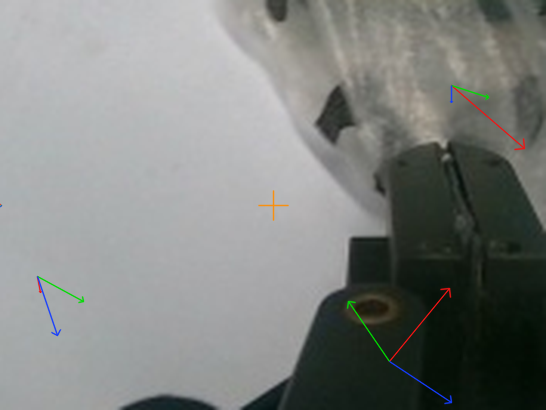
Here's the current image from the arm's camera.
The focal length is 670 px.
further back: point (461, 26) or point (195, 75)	point (195, 75)
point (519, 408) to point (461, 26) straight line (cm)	6.3
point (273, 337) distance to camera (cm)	11.5
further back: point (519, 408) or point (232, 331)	point (232, 331)
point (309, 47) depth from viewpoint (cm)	11.9
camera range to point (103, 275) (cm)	12.9
